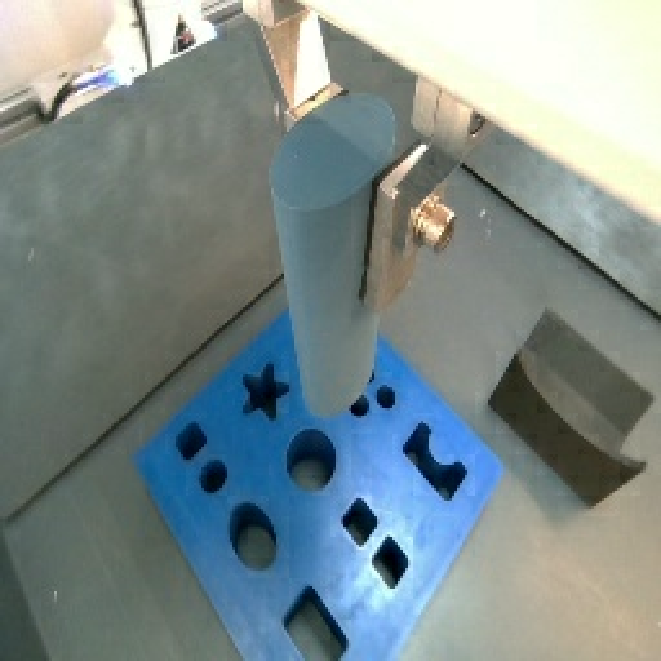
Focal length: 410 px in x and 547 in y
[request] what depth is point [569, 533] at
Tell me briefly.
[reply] About 0.379 metres from the camera.
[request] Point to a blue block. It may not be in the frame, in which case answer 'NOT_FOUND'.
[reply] [311, 507]
